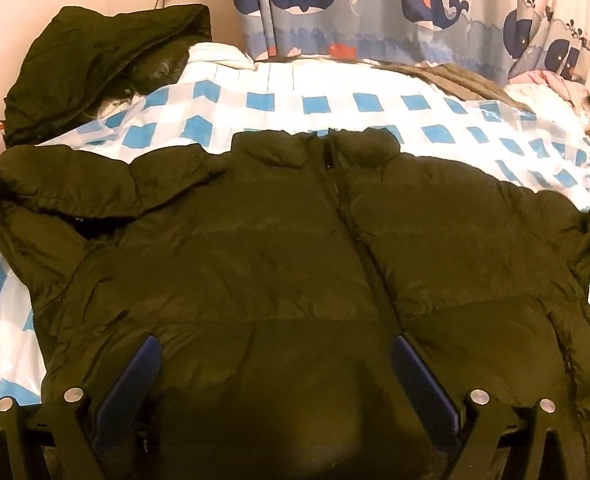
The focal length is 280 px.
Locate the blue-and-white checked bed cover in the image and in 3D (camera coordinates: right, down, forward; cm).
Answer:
(322, 102), at (5.8, -27.7, 53.1)

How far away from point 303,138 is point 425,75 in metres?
0.494

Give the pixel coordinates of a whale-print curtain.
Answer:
(368, 1)

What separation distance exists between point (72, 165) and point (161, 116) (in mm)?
260

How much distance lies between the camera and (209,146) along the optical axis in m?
0.430

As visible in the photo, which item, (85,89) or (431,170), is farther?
(85,89)

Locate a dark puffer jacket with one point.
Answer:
[276,241]

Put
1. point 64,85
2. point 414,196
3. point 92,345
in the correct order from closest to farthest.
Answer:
point 92,345, point 414,196, point 64,85

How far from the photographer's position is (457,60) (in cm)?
73.1

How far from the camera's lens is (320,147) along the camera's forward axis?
35.9cm

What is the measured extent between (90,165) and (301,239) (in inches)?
9.64

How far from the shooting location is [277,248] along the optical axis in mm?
229

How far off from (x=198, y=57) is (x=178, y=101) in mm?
225

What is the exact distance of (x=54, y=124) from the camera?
0.413 m

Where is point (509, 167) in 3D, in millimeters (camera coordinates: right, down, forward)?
(391, -136, 397)

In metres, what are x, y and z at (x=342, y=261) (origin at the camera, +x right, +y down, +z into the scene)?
(0.037, 0.017, 0.223)

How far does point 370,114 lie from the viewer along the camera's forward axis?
50.3 cm

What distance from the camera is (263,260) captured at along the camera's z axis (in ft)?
0.713

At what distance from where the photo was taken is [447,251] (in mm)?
228
